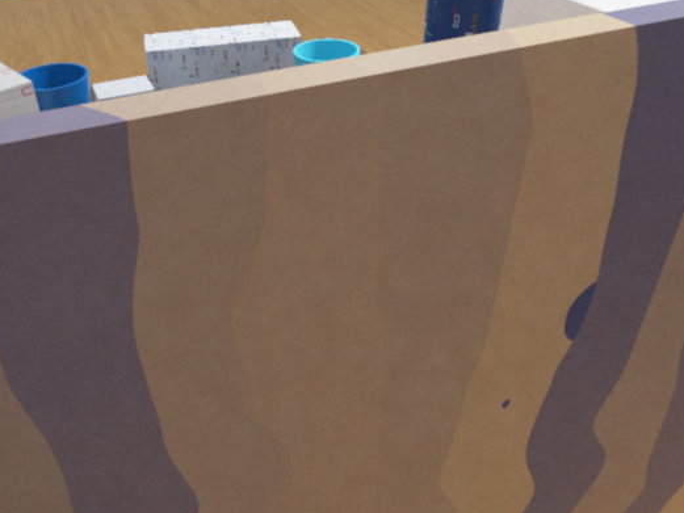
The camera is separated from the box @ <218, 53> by 95.3 centimeters.
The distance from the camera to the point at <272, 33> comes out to 98.0 centimeters.
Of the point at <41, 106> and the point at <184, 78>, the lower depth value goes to the point at <41, 106>.
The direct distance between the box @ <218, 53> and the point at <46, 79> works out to 25.9 centimeters.
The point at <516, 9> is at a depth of 190.6 centimeters.
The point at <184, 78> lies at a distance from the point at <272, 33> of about 14.2 centimeters.
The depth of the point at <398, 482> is 40.0 centimeters.
